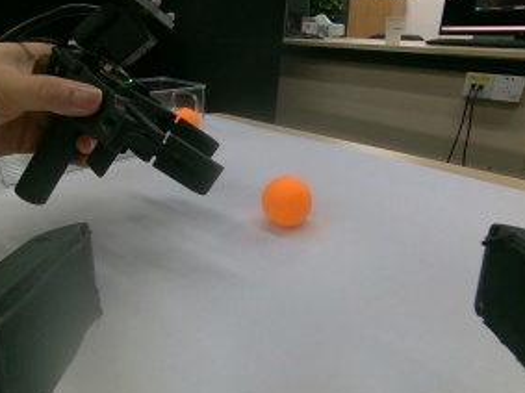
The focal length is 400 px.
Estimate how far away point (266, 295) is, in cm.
24.3
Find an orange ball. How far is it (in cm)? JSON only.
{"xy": [284, 195], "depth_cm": 30.4}
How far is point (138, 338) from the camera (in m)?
0.211
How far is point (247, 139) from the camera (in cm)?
54.4
